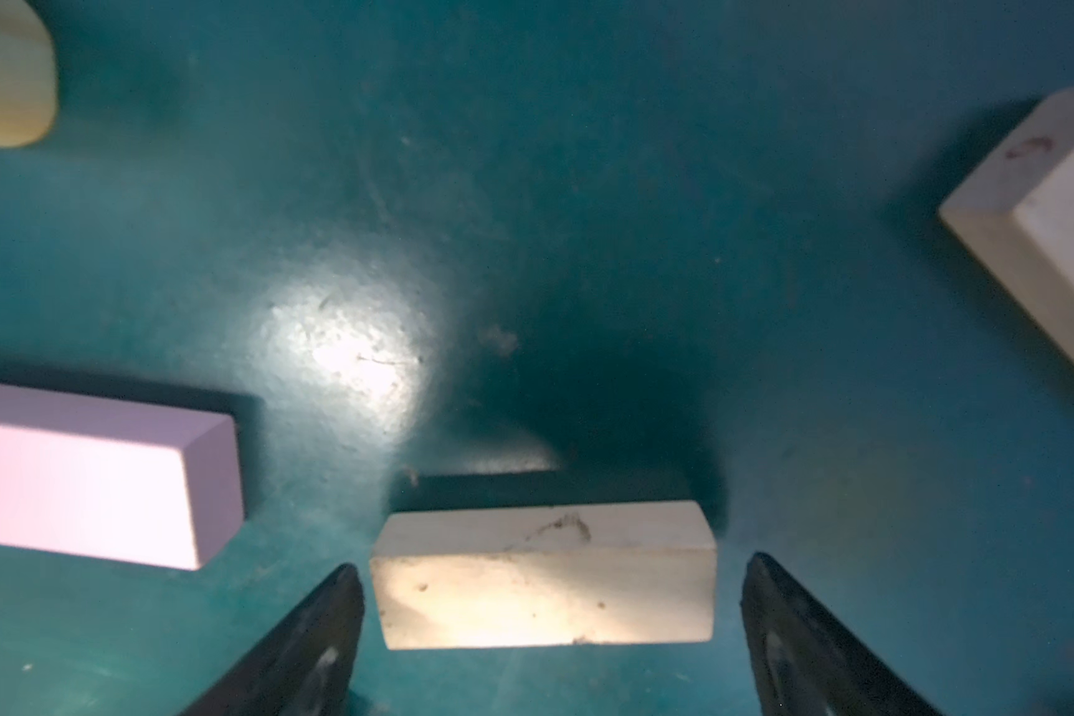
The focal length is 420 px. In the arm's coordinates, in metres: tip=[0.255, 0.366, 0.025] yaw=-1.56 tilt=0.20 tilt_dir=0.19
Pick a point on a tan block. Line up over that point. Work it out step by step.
Tan block: pixel (542, 608)
Where the gripper would land: (538, 586)
Error right in the picture ≈ 0.001 m
Error up in the picture ≈ -0.003 m
Picture right, in the arm's axes = (cos(yaw), sin(yaw)) = (cos(-1.56), sin(-1.56)) = (0.011, -1.000)
Picture up, in the arm's axes = (-sin(yaw), cos(yaw)) = (1.000, 0.011)
Move = error right · picture right + error up · picture up = 0.001 · (0.011, -1.000) + (-0.003) · (1.000, 0.011) = (-0.003, -0.001) m
Target = tip + move = (0.255, 0.366) + (-0.003, -0.001) = (0.252, 0.365) m
Length of the move = √((-0.003)² + (-0.001)²) = 0.003 m
Lined up already (within 0.02 m)? 0.003 < 0.02, so yes
